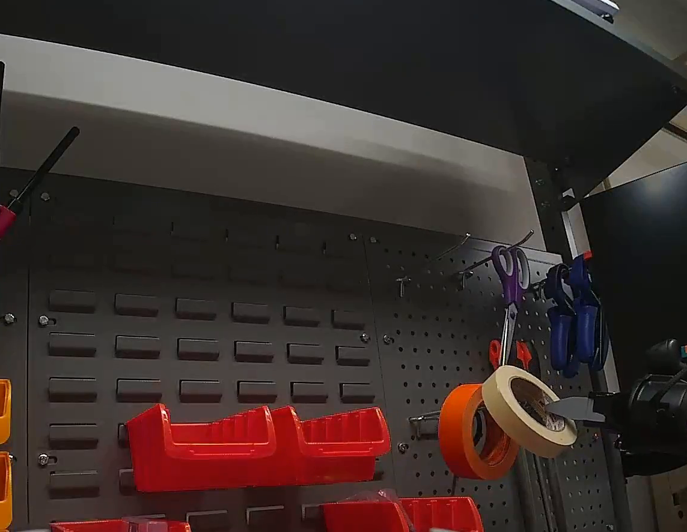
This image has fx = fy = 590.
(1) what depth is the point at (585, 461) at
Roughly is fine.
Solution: 963mm
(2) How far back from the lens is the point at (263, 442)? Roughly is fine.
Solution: 499mm
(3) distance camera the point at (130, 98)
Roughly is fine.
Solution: 894mm
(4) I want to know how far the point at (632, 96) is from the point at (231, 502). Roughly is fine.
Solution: 867mm
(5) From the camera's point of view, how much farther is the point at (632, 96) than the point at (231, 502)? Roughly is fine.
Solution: 365mm
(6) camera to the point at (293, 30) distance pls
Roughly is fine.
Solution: 773mm
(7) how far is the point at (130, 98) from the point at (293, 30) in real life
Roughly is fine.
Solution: 288mm
